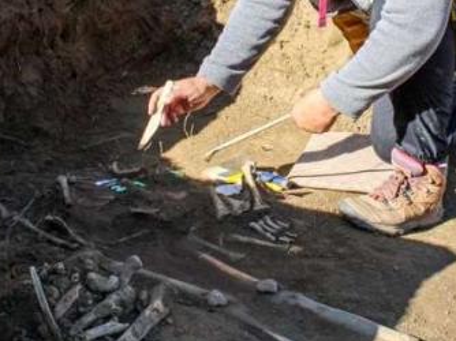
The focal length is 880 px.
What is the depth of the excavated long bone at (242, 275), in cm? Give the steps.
Edges: (197, 257), (280, 290)
True span ~ 26.1 cm
Span in the image = sqrt((280 - 197)**2 + (290 - 257)**2) = 89 px
Depth = focal length * true span / span in the image = 880 * 26.1 / 89 = 258.1 cm
